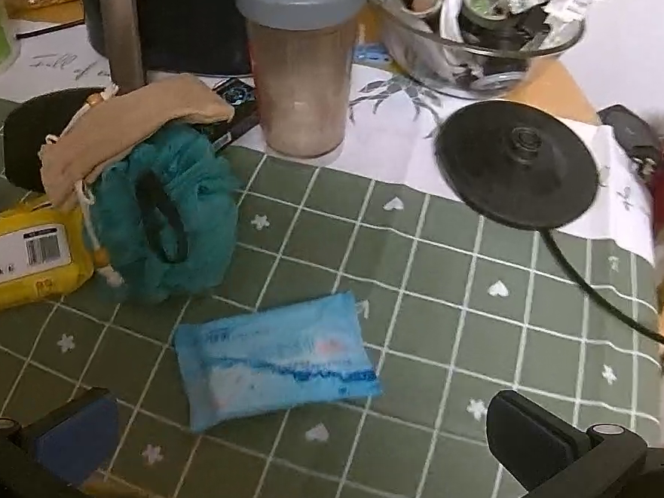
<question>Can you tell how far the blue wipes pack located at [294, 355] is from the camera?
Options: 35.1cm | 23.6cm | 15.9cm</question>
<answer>35.1cm</answer>
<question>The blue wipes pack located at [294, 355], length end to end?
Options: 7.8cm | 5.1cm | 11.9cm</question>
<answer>11.9cm</answer>
